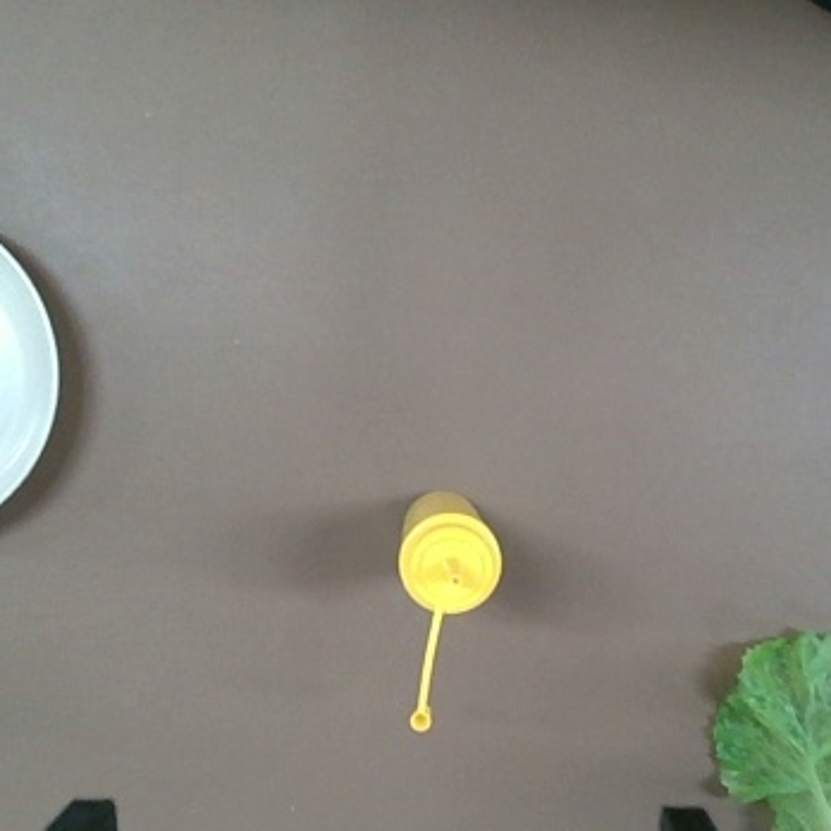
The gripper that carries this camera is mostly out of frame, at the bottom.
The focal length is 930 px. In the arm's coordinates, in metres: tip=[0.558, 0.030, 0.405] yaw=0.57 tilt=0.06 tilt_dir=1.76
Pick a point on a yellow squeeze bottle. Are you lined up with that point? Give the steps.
Yellow squeeze bottle: at (447, 555)
Going straight down, the gripper lands at: (415, 589)
Offset right in the image ≈ 0.015 m
Offset up in the image ≈ 0.016 m
Image right, in the arm's axes = (cos(yaw), sin(yaw)) = (cos(0.57), sin(0.57)) = (0.842, 0.540)
Image up, in the arm's axes = (-sin(yaw), cos(yaw)) = (-0.540, 0.842)
Move = offset right * image right + offset up * image up = 0.015 * (0.842, 0.540) + 0.016 * (-0.540, 0.842) = (0.004, 0.022) m
Goal = tip + move = (0.558, 0.030) + (0.004, 0.022) = (0.562, 0.052) m
Distance to move = sqrt(0.004^2 + 0.022^2) = 0.022 m
Lined up (within 0.02 m)? 0.022 >= 0.02, so no
